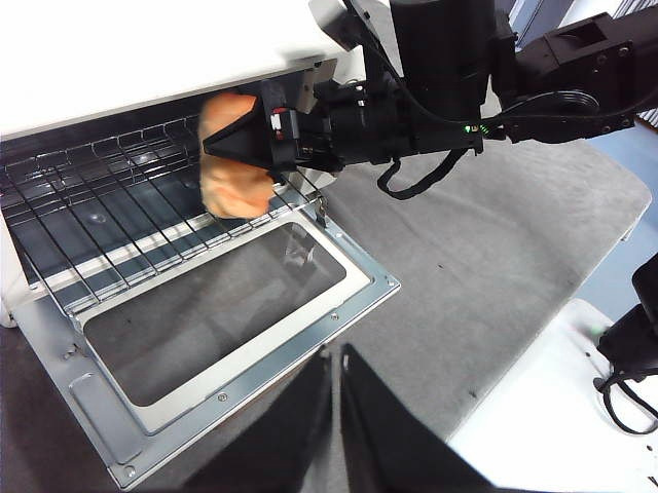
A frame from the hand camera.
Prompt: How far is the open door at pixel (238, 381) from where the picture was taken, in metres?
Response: 0.360

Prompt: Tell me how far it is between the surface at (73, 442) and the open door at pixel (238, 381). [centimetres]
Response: 12.3

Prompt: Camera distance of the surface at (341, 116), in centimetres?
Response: 33.6

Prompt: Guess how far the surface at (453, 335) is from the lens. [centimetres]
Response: 50.1

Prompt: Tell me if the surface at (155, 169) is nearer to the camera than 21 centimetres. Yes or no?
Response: no

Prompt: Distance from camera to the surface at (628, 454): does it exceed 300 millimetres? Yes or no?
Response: yes

